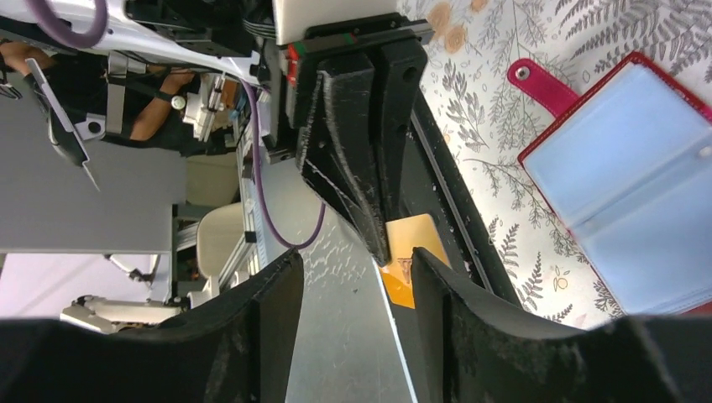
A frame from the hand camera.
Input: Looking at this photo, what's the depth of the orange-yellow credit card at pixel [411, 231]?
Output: 0.189 m
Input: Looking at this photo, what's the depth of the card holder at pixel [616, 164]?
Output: 0.232 m
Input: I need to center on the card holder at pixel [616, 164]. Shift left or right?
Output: right
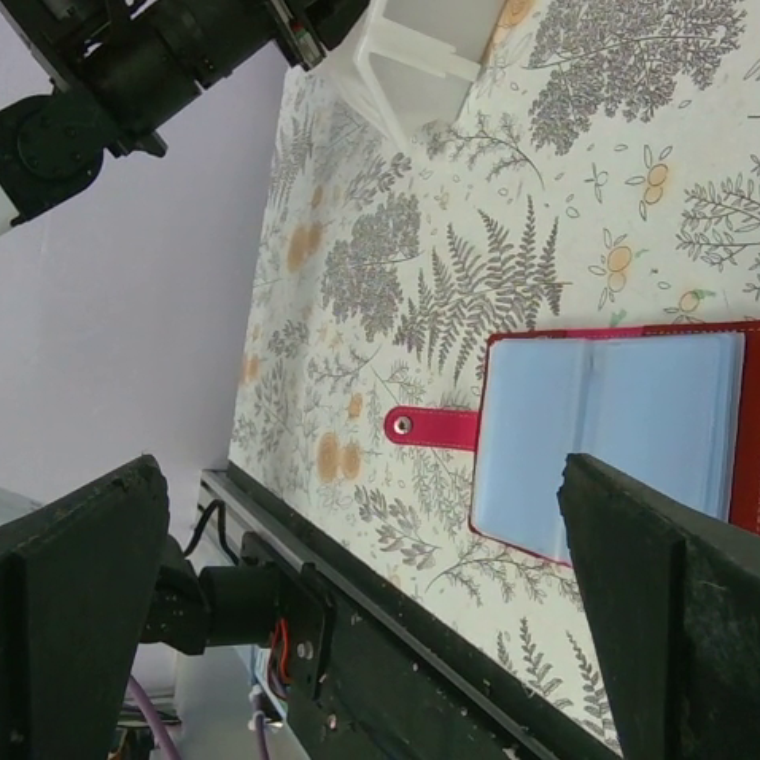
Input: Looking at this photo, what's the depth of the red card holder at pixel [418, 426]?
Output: 0.374 m
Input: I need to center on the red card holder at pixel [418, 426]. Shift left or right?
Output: right
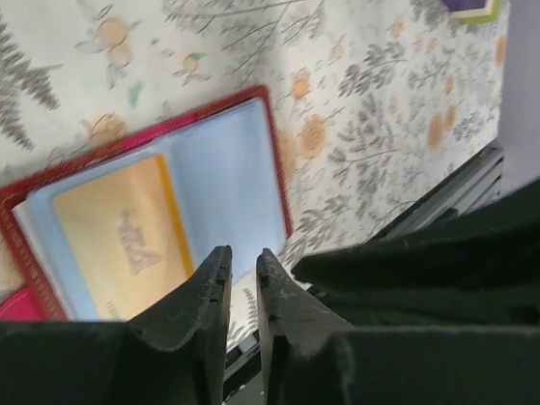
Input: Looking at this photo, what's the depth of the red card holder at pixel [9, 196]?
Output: 0.158 m
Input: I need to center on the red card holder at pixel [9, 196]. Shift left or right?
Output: left
